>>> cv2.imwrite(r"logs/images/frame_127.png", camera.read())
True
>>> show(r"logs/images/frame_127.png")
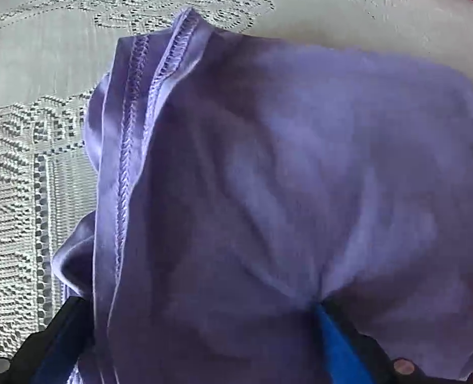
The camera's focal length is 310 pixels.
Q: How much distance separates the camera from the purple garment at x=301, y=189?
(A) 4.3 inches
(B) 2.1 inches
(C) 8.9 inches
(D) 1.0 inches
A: A
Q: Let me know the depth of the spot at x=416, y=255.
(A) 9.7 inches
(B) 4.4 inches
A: B
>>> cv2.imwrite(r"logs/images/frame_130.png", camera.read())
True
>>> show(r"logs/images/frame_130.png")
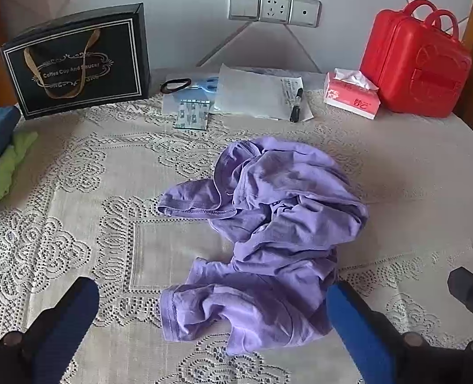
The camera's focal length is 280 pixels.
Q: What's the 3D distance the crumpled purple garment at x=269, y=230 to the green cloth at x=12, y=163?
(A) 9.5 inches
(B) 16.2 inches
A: B
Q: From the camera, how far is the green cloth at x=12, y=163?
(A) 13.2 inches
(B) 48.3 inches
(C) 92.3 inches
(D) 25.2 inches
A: A
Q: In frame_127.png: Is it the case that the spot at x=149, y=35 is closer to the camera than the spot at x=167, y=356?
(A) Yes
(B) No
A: B
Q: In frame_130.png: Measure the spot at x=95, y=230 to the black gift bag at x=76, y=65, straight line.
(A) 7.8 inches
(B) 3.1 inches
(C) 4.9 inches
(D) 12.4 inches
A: D
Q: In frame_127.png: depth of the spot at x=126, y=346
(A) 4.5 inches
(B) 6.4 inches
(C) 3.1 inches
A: C
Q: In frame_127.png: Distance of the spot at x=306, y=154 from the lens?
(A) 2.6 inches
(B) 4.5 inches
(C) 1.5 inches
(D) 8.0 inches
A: B
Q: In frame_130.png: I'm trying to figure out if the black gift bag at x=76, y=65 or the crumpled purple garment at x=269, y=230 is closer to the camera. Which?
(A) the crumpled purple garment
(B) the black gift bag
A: A
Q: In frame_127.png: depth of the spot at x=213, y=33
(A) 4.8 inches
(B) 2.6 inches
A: A
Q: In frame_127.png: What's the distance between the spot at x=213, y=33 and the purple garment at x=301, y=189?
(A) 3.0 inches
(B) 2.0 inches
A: A
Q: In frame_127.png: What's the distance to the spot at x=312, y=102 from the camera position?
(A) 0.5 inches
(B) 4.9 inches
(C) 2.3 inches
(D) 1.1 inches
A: B
